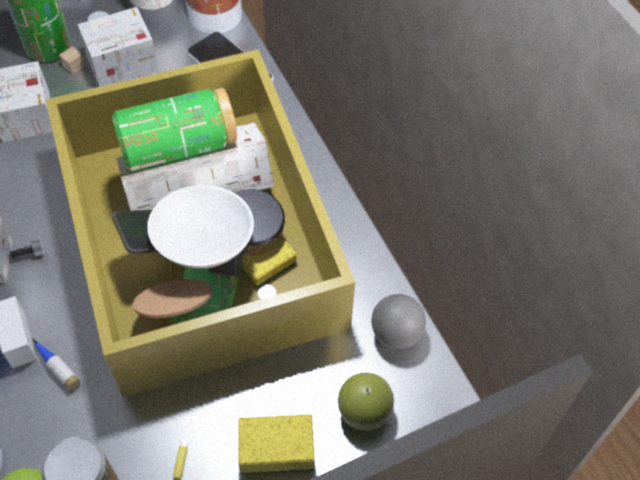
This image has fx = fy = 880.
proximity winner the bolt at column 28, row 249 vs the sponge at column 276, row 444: The sponge
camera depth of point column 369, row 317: 115 centimeters
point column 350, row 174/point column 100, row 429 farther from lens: Point column 350, row 174
